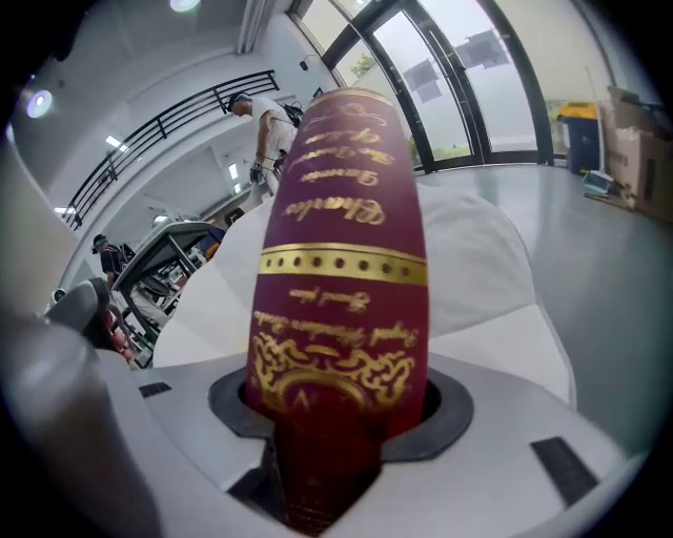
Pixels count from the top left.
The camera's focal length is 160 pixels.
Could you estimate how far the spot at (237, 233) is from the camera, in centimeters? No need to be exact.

Its depth is about 49 cm.

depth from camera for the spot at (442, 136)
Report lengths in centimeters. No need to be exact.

I'd estimate 160 cm.

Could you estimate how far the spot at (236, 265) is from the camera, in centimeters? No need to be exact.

47 cm, roughly.

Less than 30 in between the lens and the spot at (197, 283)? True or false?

True.

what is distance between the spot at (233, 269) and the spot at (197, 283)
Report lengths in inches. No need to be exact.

About 7 in apart.

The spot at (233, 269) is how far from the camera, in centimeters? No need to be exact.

It's roughly 47 cm from the lens.

